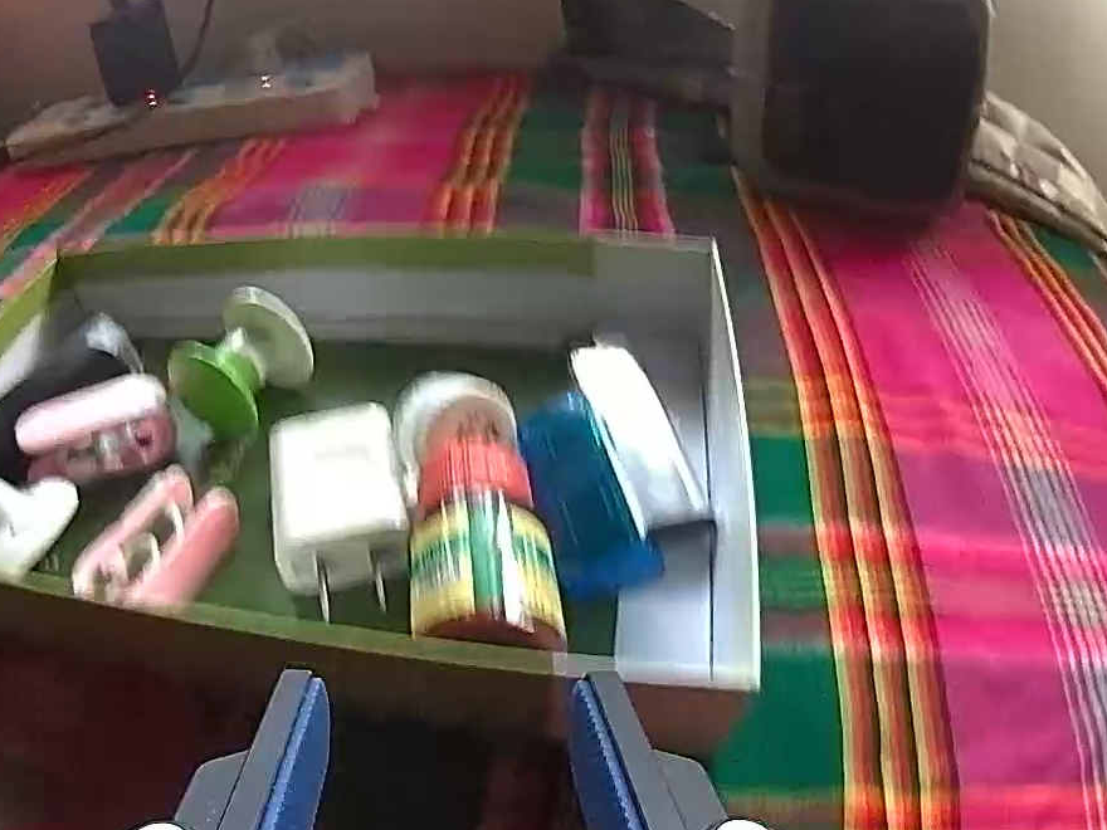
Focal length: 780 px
Which of the two gets the larger horizontal pixel coordinate, the dark speaker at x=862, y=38 or the white charger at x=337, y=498?
Answer:
the dark speaker
Going sideways from the right border of the picture to the white charger, would the path cross the dark speaker's horizontal position?
Answer:
yes
If the white charger rested centered on top of the dark speaker, would it hide the dark speaker from a camera looking straight down?
Answer:
no
If only a small saucer is free to put one down on, which would fit on it more easily, the white charger or the dark speaker?
Answer:
the white charger
